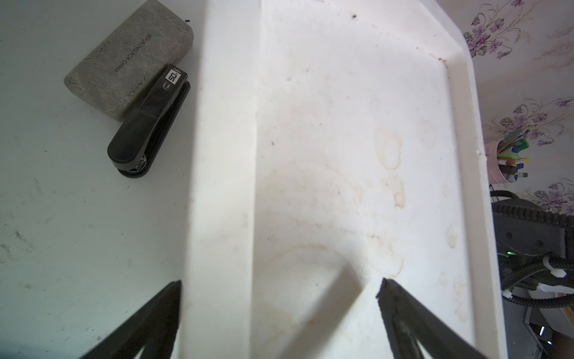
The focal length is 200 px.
| the black stapler width | 2.1 in |
| true distance the grey block at x=112, y=79 to the black stapler at x=134, y=146 | 3.7 in |
| the black stapler measured length | 5.8 in |
| depth of the black stapler | 8.9 in |
